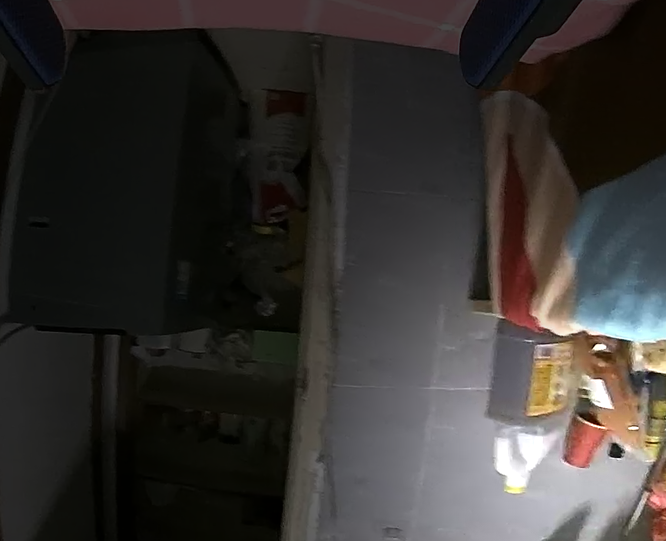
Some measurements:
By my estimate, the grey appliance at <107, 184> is 3 ft from the camera.
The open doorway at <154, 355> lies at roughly 6 ft from the camera.
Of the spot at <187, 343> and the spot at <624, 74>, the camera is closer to the spot at <624, 74>.
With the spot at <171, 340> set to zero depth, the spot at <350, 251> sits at -4 ft.
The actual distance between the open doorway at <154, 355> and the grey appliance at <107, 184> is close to 4 ft.
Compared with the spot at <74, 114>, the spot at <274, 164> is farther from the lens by 2 ft.
